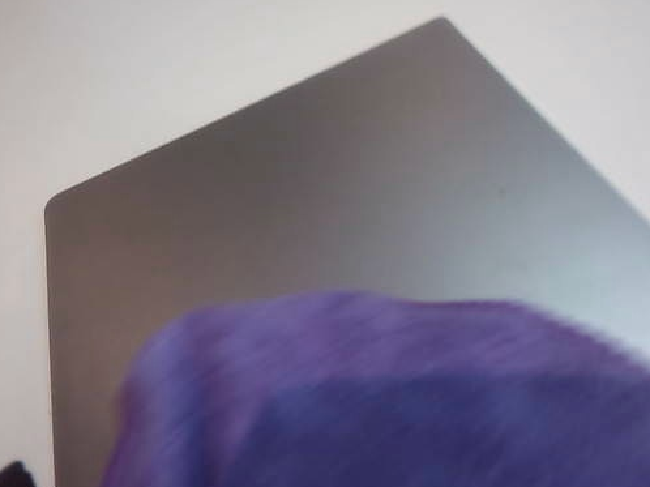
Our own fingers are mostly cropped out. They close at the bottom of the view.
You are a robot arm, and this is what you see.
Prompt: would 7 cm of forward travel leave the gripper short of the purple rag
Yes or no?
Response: no

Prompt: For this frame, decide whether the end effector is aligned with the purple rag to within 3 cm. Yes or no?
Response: no

